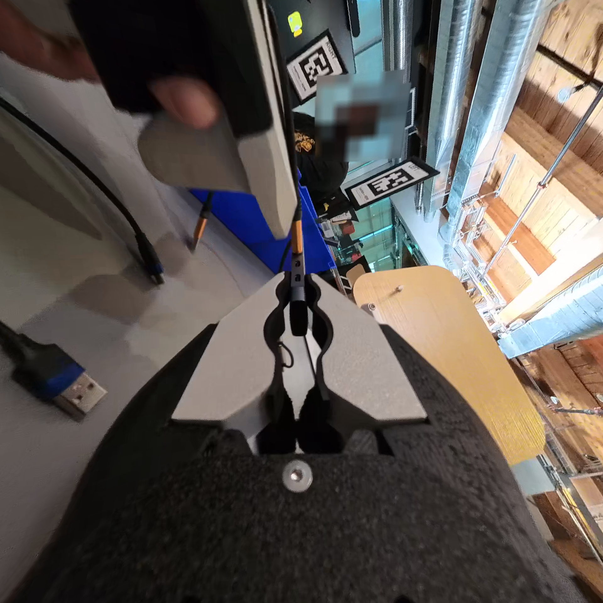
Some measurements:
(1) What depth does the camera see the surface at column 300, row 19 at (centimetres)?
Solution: Around 279.7 centimetres.
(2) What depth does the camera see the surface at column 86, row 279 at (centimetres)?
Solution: Around 12.4 centimetres.
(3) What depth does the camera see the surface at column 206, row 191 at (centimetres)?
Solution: Around 26.1 centimetres.
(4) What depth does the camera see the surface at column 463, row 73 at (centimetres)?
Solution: Around 300.1 centimetres.
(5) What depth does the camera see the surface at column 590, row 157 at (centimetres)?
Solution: Around 257.3 centimetres.
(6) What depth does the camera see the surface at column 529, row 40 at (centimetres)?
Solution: Around 222.0 centimetres.
